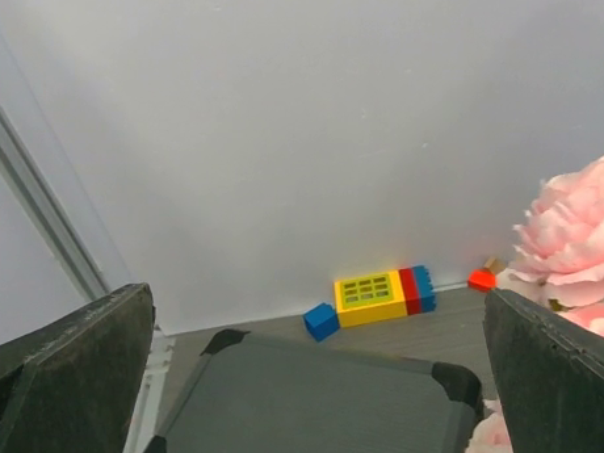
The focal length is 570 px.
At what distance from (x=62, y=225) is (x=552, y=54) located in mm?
645

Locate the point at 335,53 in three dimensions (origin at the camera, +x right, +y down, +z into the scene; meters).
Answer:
(0.038, -0.196, 0.641)

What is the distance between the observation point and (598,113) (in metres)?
0.686

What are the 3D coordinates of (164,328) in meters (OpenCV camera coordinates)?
(-0.215, 0.161, 0.902)

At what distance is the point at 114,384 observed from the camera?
12.4 cm

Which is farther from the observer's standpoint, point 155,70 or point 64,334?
point 155,70

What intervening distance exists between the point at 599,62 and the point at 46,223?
70.8 centimetres

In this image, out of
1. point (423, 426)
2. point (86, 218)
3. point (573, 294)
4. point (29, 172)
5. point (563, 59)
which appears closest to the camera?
point (573, 294)

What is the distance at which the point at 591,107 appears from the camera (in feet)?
2.234

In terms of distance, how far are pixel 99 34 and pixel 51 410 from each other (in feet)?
1.998

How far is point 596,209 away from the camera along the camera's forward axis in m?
0.194

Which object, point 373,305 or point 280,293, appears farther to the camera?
point 280,293

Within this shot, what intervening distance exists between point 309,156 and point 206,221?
6.72 inches

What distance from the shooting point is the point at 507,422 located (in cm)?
12.8

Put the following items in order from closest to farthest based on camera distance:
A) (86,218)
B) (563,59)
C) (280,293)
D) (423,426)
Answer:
(423,426)
(563,59)
(86,218)
(280,293)

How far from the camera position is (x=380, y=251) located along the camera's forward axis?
81.5 cm

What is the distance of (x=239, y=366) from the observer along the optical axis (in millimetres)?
671

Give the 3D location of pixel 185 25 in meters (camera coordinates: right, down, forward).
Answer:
(-0.126, -0.218, 0.622)

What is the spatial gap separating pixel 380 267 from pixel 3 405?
76.7cm

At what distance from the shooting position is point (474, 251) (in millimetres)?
816

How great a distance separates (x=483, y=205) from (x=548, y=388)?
0.695 meters

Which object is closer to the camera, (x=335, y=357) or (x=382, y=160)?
(x=335, y=357)

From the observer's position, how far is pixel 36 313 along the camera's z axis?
703 millimetres
